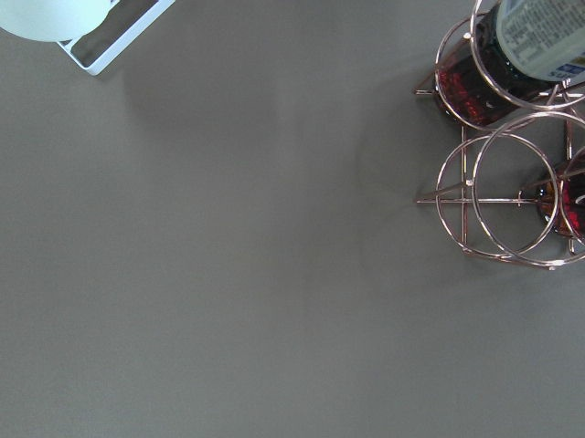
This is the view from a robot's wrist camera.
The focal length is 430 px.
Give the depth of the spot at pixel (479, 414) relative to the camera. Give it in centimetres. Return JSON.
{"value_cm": 35.1}
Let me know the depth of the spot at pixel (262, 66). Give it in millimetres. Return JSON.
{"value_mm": 355}
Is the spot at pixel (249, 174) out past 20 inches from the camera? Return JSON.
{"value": false}
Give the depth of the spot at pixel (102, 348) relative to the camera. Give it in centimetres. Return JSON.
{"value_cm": 35.1}
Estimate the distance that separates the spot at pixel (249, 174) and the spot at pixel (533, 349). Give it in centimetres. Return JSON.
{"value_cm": 27.8}
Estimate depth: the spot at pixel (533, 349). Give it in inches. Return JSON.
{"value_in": 13.9}
